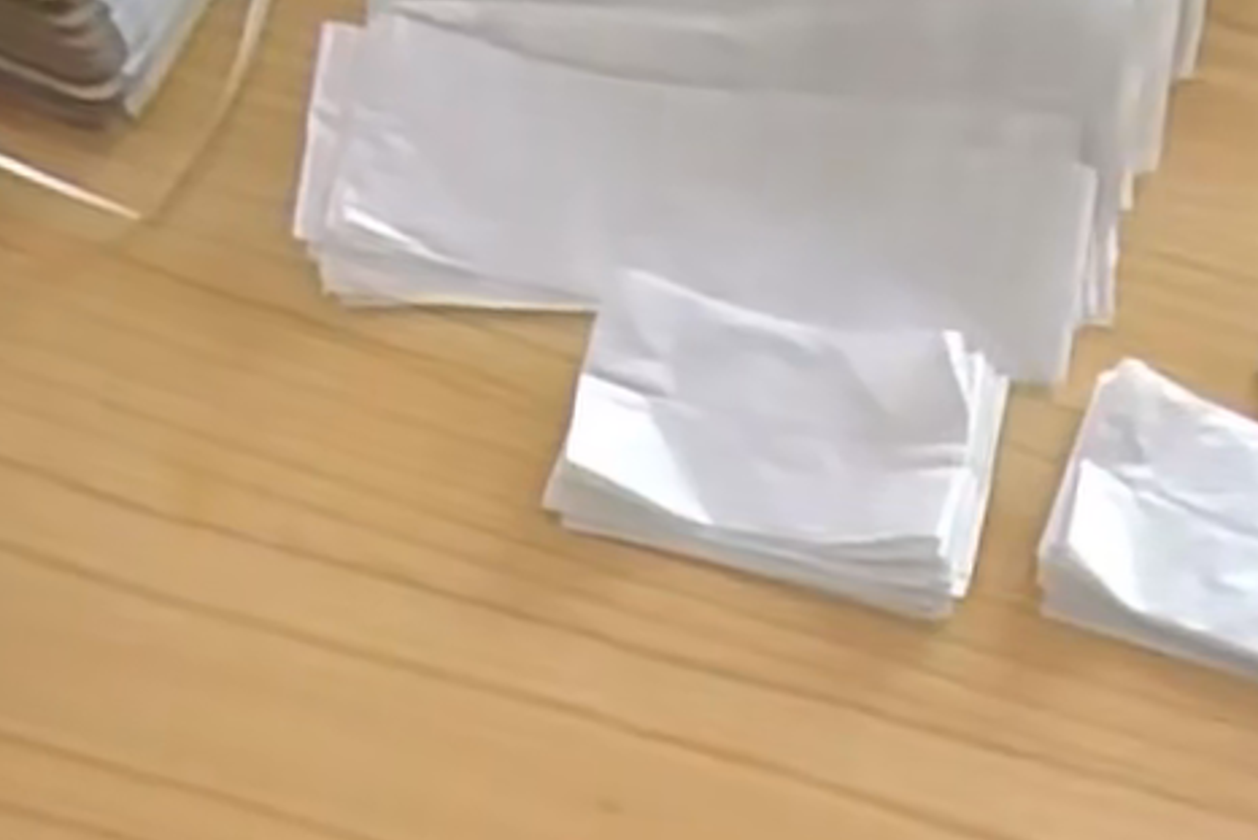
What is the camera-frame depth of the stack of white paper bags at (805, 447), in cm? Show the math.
Edge pixels: (573, 389), (990, 494)
Actual size across the view ~ 13.6 cm
Size in the image = sqrt((990 - 573)**2 + (494 - 389)**2) = 430 px
Focal length ~ 1980 px
Depth = focal length * actual size / size in the image = 1980 * 13.6 / 430 = 62.6 cm
